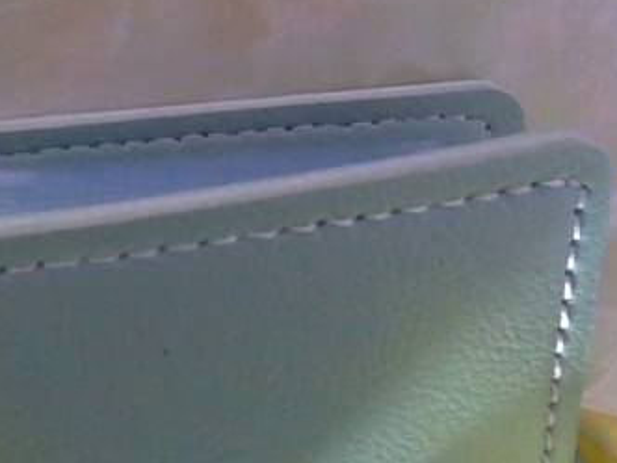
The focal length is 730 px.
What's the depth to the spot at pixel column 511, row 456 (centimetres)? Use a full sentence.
Relative to the camera, the spot at pixel column 511, row 456 sits at a depth of 7.1 cm.

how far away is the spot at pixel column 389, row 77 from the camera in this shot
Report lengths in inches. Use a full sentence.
Looking through the camera, the spot at pixel column 389, row 77 is about 3.2 in away.

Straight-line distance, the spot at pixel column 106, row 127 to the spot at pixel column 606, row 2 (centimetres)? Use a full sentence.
The 3D distance between the spot at pixel column 106, row 127 and the spot at pixel column 606, row 2 comes to 5.5 cm.

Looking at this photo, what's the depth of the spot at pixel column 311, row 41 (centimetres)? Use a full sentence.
The spot at pixel column 311, row 41 is at a depth of 7.7 cm.

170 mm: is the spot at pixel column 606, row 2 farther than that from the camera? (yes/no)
no

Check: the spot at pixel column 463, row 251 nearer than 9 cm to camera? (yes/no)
yes

